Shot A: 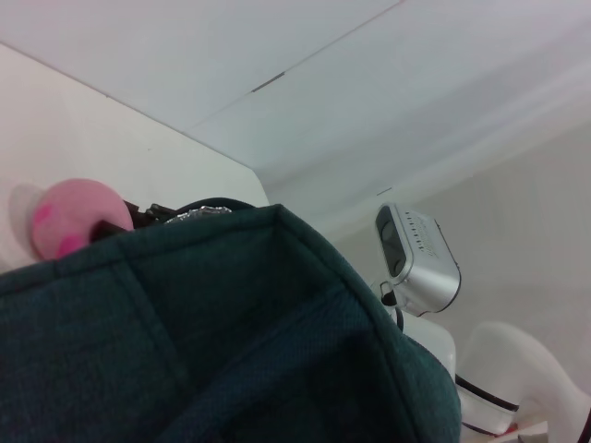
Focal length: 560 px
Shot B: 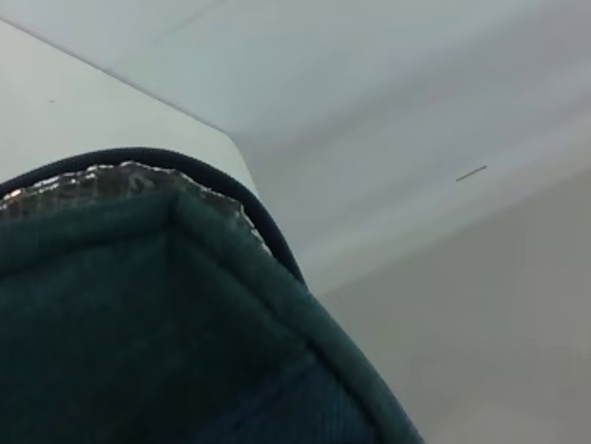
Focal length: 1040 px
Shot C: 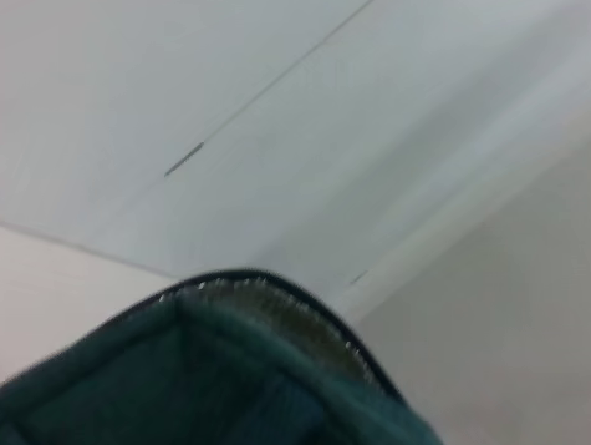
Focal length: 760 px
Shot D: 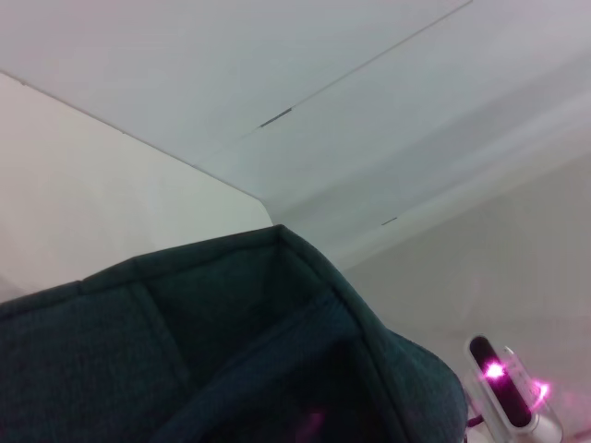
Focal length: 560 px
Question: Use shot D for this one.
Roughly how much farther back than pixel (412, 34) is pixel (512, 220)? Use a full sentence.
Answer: Behind pixel (412, 34), at a greater camera distance, sits pixel (512, 220), by 105.3 cm.

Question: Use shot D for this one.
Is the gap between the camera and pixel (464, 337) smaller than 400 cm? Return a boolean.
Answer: true

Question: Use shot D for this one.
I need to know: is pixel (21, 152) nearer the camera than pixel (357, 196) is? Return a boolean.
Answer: true

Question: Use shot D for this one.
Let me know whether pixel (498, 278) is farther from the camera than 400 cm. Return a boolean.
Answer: false

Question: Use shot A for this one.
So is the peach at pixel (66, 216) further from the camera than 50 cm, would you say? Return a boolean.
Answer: false

